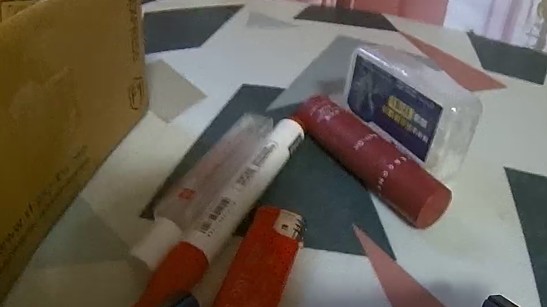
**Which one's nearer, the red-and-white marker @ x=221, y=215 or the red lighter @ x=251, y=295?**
The closer one is the red lighter.

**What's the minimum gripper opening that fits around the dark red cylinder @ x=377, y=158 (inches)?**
1.0 inches or so.

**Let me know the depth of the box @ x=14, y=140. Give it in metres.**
It's roughly 0.139 metres from the lens.

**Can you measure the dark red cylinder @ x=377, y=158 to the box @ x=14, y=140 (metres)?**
0.168 metres or so.

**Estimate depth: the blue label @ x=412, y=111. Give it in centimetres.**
21.4 centimetres.

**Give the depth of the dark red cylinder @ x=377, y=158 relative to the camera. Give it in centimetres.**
About 21.2 centimetres.

